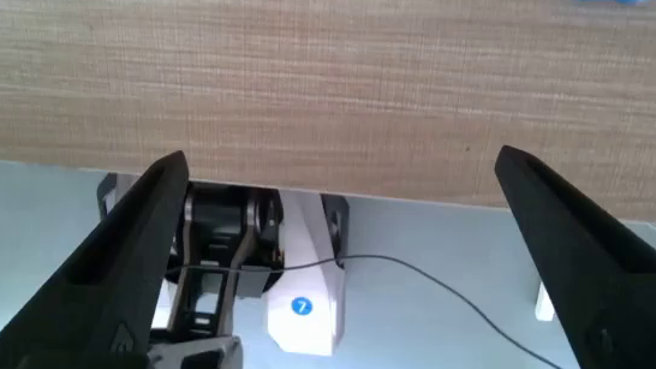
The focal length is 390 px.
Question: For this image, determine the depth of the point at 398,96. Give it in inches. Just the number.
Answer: 10.2

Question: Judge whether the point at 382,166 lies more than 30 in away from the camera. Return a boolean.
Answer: false

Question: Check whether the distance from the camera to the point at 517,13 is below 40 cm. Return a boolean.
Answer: true

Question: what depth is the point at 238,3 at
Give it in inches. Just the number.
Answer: 9.8

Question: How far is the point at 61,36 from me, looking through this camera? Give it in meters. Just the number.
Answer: 0.266

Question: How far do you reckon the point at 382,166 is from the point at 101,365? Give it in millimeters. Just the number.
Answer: 232

